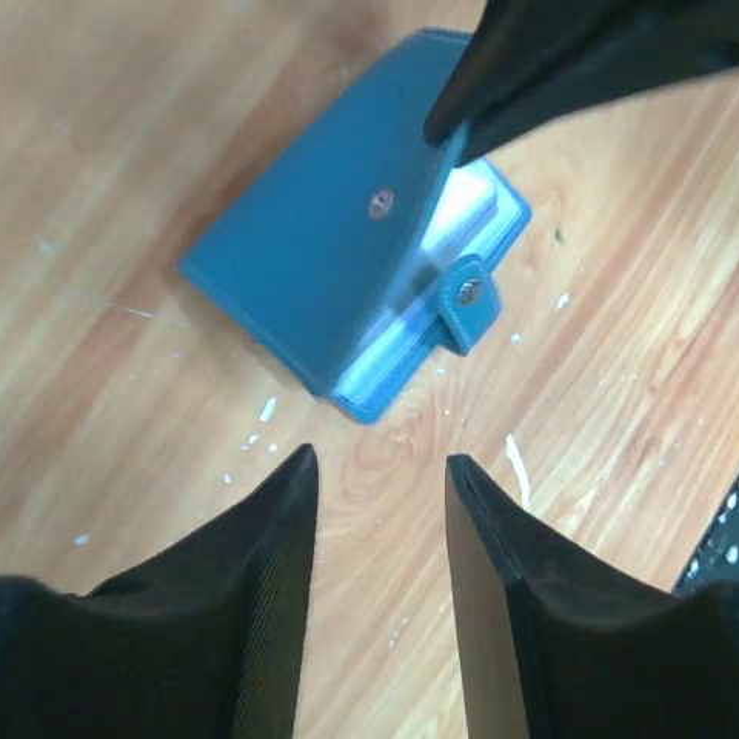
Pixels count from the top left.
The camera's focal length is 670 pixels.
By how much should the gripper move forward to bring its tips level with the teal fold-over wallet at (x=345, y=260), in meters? 0.055 meters
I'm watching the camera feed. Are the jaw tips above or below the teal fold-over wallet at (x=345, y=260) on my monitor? below
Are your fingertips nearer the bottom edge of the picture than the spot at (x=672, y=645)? no
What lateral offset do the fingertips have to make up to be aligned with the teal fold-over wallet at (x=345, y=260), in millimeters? left: 11 millimeters
